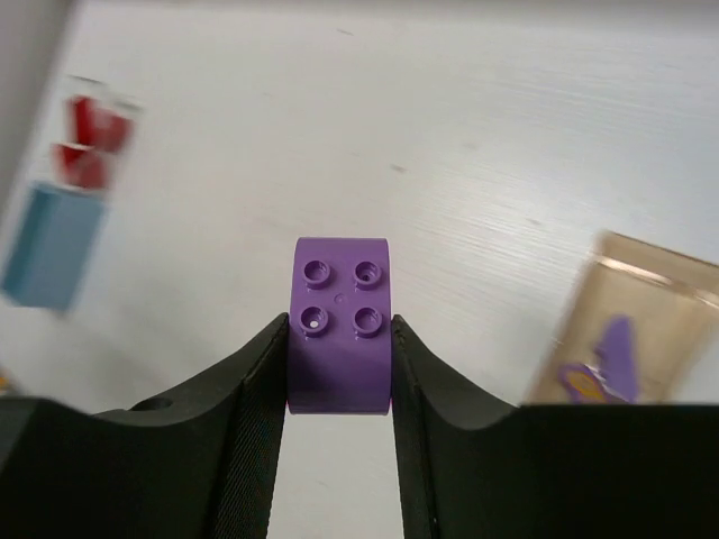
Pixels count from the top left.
Input: Can you estimate how wide the brick at pixel x=339, y=320 actually is in m? Leave out the unit.
Output: 0.030
Input: Check the length of the brick at pixel x=339, y=320. Measure in m. Leave out the unit.
Output: 0.054
